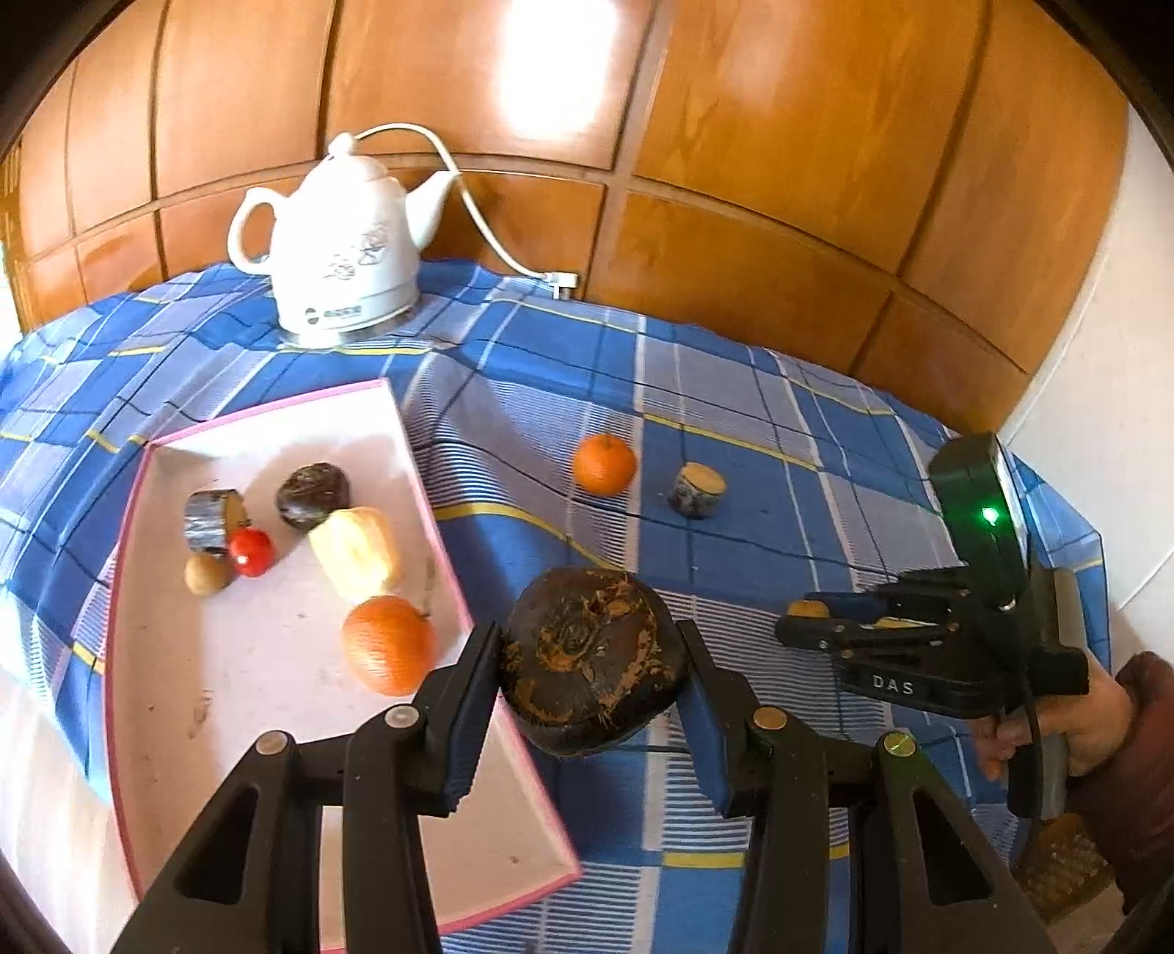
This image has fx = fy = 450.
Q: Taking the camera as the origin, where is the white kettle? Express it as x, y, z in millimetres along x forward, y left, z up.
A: 290, 196, 228
